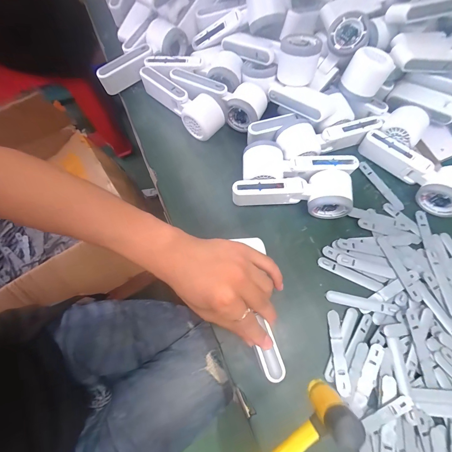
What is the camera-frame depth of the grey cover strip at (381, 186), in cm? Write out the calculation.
Edges: (360, 162), (402, 210)
True span parallel to the image plane ≈ 10.3 cm
Span in pixels = √((402 - 360)² + (210 - 162)²) = 64 px
Focal length ≈ 250 px
Distance from the camera = focal length × true span / span in pixels = 250 × 10.3 / 64 = 40.2 cm
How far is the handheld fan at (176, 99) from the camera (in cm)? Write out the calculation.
Edges: (144, 67), (214, 134)
True span parallel to the image plane ≈ 15.9 cm
Span in pixels = √((214 - 144)² + (134 - 67)²) = 97 px
Distance from the camera = focal length × true span / span in pixels = 250 × 15.9 / 97 = 41.0 cm
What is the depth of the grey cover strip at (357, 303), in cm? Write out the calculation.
Edges: (325, 296), (398, 310)
True span parallel to the image plane ≈ 10.1 cm
Span in pixels = √((398 - 325)² + (310 - 296)²) = 74 px
Distance from the camera = focal length × true span / span in pixels = 250 × 10.1 / 74 = 34.1 cm
